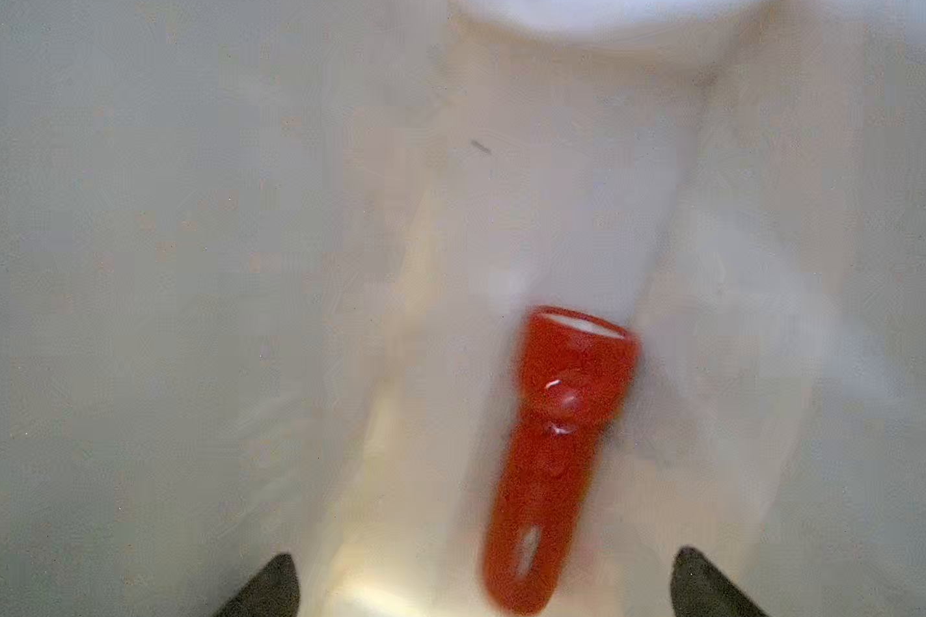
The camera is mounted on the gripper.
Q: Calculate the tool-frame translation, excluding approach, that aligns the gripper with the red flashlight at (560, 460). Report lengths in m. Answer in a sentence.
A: Move 0.031 m to the right and 0.033 m down.
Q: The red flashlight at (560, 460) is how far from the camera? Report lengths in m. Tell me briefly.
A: 0.173 m from the camera.
